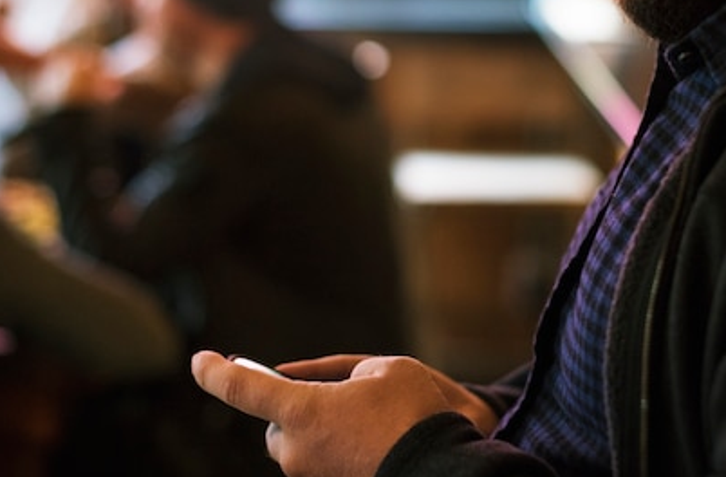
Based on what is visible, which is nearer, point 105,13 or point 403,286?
point 403,286

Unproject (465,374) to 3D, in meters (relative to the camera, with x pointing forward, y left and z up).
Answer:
(5.69, -0.36, -0.49)

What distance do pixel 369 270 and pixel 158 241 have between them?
38 centimetres

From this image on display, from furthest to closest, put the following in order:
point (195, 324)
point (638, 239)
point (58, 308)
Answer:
point (195, 324) → point (58, 308) → point (638, 239)

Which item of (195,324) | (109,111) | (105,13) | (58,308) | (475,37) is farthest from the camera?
(475,37)

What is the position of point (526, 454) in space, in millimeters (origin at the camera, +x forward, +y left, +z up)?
(926, -94, -125)

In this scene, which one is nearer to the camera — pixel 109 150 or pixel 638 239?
pixel 638 239

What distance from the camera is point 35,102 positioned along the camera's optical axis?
177 inches

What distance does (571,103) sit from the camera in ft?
19.4

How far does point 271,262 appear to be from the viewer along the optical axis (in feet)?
9.26

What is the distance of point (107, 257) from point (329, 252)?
1.40 ft

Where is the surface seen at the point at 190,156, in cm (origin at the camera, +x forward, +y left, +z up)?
(286, 31, 15)

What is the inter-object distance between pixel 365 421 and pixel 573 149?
16.9ft

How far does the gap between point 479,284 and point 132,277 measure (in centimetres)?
317

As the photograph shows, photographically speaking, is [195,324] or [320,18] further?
[320,18]

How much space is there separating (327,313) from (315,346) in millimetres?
76

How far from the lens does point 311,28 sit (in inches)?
236

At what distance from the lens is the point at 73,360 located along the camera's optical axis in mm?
2492

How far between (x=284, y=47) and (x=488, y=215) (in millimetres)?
3014

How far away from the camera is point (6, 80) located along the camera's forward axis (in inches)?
186

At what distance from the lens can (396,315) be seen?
2903 mm

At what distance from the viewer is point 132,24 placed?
4.57 meters

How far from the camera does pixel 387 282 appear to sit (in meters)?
2.88
